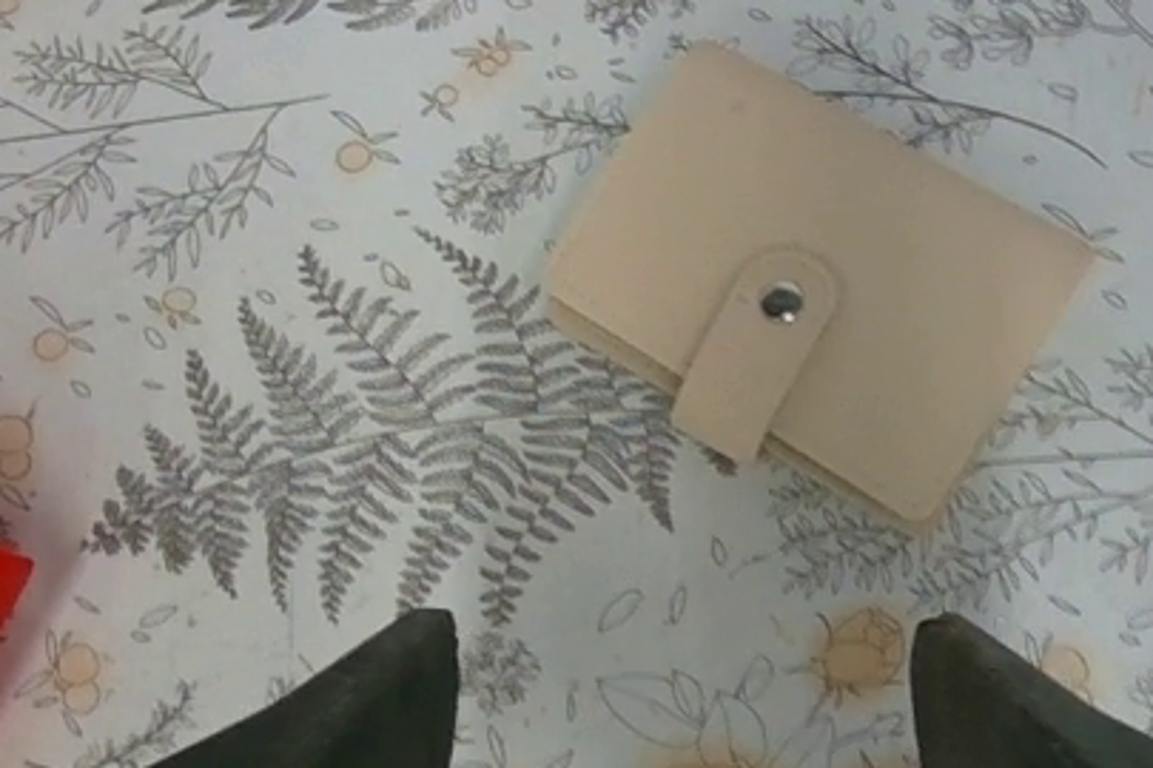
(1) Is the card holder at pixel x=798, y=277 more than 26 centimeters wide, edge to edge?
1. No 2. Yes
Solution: 1
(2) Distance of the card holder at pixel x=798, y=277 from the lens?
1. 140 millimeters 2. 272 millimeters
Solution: 2
